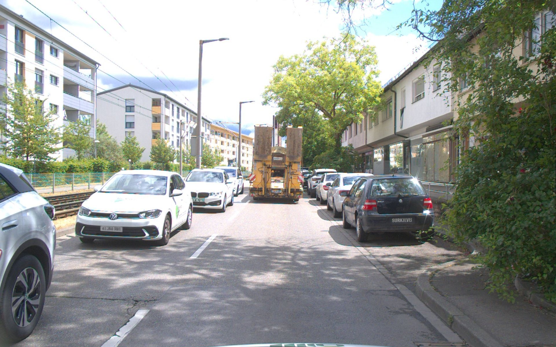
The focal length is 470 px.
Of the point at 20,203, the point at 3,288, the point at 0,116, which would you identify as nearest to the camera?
the point at 3,288

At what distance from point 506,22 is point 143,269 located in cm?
586

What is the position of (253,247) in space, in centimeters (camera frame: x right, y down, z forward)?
(-60, 150, 957)

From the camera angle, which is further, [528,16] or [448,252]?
[448,252]

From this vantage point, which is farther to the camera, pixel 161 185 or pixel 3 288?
pixel 161 185

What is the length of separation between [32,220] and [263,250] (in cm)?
545

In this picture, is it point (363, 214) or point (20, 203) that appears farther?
point (363, 214)

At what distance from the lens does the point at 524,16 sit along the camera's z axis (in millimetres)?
4439

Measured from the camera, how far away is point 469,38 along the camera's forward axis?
5.41 metres

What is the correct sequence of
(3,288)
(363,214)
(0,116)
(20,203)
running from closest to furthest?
(3,288) < (20,203) < (363,214) < (0,116)

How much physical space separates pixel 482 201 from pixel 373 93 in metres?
25.6

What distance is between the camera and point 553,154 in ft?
17.6

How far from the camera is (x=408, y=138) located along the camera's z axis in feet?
98.3

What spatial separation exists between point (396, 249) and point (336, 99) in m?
21.9

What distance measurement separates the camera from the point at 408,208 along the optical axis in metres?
10.1

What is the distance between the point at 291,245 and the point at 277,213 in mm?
7157

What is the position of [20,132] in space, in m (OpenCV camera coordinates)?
(-22.89, -3.22, 40.92)

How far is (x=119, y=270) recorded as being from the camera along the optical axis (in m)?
7.00

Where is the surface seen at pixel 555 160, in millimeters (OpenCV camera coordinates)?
(3054, -110, 5224)

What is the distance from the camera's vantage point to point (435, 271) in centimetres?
678

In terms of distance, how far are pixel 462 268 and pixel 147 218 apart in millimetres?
5737

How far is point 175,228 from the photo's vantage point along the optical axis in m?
10.2

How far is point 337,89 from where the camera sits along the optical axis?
1143 inches
